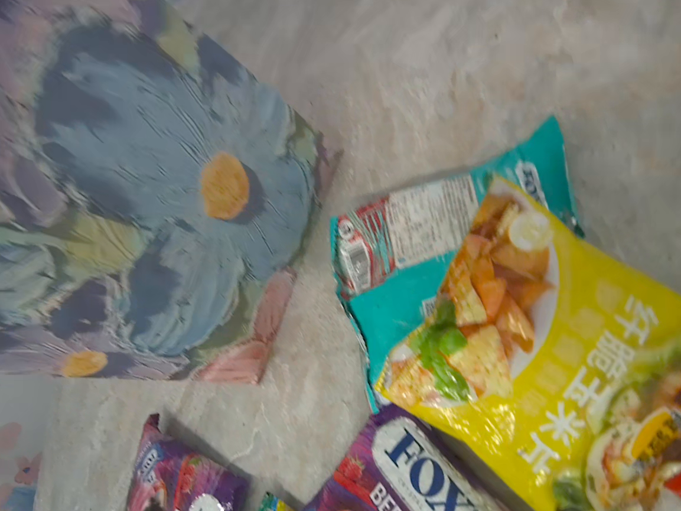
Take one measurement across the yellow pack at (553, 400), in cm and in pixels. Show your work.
Physical span: about 11.6 cm
Edges: (505, 481), (632, 269)
Apparent span = sqrt((632 - 505)^2 + (481 - 269)^2) = 247 px
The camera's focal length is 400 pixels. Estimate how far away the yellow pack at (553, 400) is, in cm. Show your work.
Distance from the camera = focal length * physical span / apparent span = 400 * 11.6 / 247 = 18.8 cm
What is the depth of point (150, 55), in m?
0.186
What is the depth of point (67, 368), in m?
0.223
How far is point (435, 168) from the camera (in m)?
0.290
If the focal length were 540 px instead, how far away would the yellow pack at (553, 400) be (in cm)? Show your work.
Distance from the camera = focal length * physical span / apparent span = 540 * 11.6 / 247 = 25.4 cm
